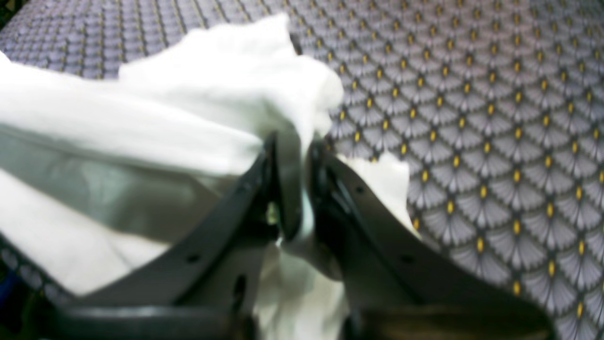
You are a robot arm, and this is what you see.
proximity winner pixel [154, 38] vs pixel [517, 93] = pixel [517, 93]
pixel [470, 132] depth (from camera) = 208 millimetres
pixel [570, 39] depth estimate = 245 millimetres
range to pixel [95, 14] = 397 millimetres
